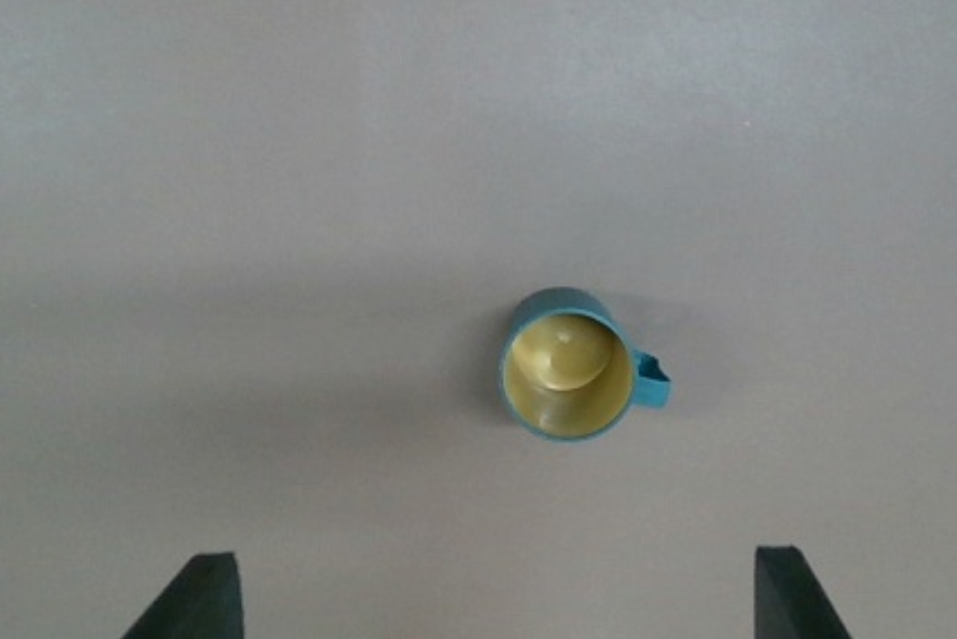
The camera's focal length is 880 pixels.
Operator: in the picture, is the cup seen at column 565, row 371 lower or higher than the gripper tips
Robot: Higher.
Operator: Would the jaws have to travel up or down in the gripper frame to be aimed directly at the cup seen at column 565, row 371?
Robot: down
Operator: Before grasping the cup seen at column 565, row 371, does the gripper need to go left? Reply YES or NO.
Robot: NO.
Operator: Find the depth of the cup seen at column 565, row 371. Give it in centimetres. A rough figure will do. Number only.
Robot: 60
